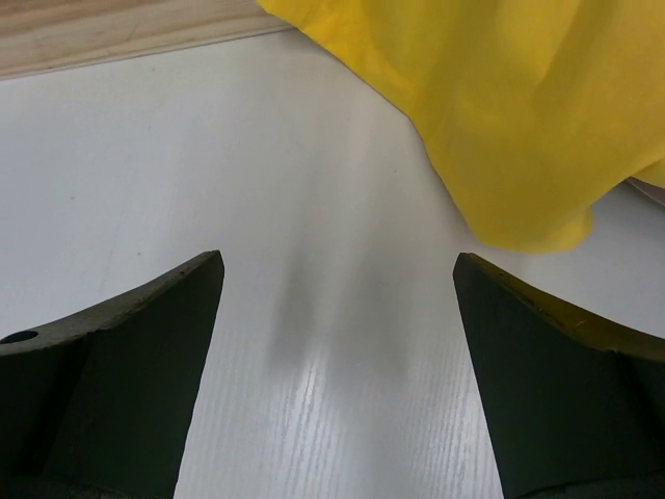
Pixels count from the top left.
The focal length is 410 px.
**Camera distance of the yellow shorts at (499,104)?
(1) 10cm
(2) 32cm
(3) 18cm**
(3)

**Please report the distance between the lens and the surface at (461,463).
(1) 23cm
(2) 46cm
(3) 93cm
(4) 189cm**
(1)

**Compare the depth of the surface at (311,74) and the surface at (543,426). Which is farther?
(1) the surface at (543,426)
(2) the surface at (311,74)**
(2)

**what is distance of the surface at (455,386) to the camera
(1) 17cm
(2) 24cm**
(2)

